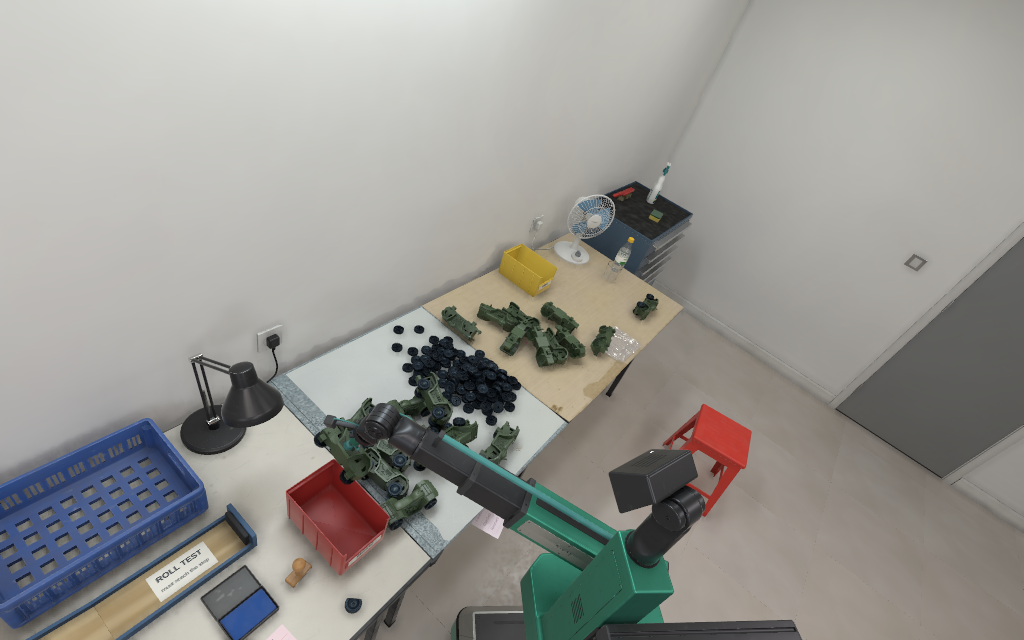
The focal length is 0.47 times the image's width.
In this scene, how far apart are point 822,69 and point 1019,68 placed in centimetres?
90.6

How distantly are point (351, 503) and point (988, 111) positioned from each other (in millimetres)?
3721

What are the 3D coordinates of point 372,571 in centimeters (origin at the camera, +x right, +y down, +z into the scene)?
(-36.8, 66.4, 133.2)

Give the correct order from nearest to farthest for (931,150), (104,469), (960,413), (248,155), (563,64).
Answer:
(248,155) → (104,469) → (563,64) → (931,150) → (960,413)

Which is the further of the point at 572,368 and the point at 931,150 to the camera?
the point at 931,150

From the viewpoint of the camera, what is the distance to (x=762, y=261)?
3756mm

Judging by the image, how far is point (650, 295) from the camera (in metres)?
2.65

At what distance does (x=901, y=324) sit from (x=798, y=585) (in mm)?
1914

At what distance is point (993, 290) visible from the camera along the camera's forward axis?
3026 millimetres

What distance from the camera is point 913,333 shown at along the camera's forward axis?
3343mm

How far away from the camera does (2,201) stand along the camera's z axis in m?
0.89

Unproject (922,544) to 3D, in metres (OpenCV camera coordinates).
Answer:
(2.492, 1.363, 3.062)

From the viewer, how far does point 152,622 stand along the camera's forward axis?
1.13 meters

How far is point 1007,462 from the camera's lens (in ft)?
10.86

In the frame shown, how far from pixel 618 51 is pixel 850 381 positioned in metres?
2.97

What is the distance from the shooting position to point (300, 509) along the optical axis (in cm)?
127.5

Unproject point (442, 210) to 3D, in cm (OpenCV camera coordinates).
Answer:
(-26.8, -42.3, 194.8)

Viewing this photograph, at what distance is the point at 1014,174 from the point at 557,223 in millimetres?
2527

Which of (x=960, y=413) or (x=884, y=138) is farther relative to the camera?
(x=960, y=413)

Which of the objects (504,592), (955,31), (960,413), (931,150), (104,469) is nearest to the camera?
(104,469)

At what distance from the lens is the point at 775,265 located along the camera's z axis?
3712 millimetres

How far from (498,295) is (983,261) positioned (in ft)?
9.63

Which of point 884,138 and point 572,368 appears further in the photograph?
point 884,138
